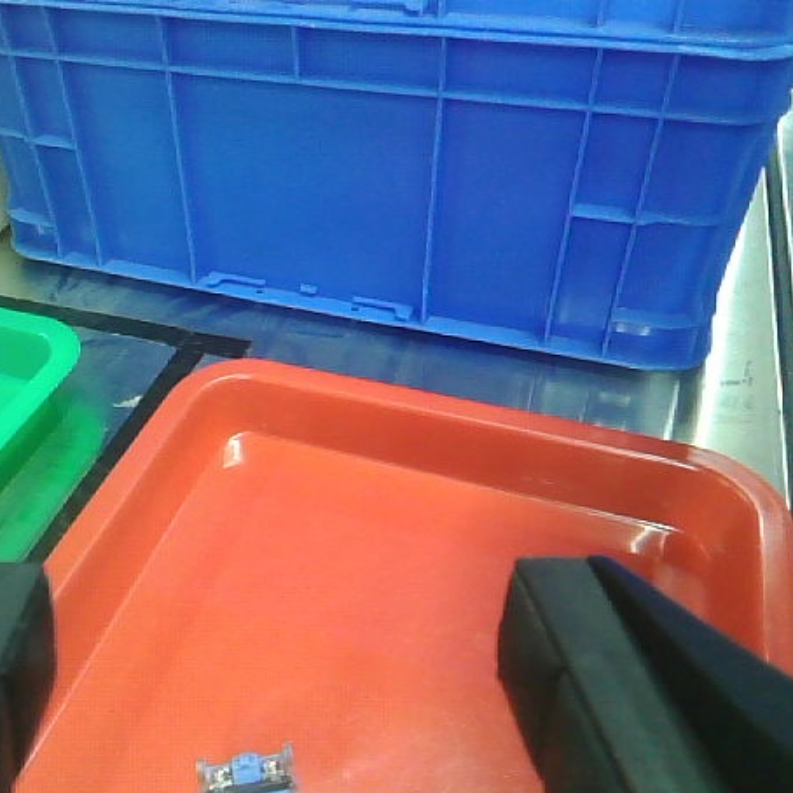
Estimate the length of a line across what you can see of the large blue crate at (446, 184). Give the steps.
Physical span: about 39.9 cm
Edge pixels: (11, 184), (753, 184)
Apparent span = 753 - 11 = 742 px
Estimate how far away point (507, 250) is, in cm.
43.1
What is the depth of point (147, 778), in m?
0.29
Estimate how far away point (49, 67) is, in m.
0.46
